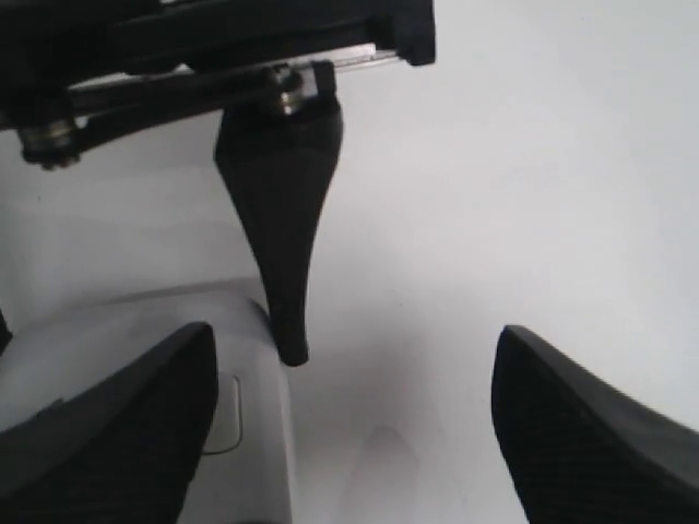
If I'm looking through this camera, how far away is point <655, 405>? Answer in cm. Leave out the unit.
15.9
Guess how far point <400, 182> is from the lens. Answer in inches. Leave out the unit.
7.4
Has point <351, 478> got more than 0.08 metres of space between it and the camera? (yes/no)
Yes.
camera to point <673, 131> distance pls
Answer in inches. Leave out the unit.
7.9
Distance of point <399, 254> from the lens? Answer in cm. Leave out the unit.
17.7
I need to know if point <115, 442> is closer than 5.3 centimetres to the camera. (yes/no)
No.
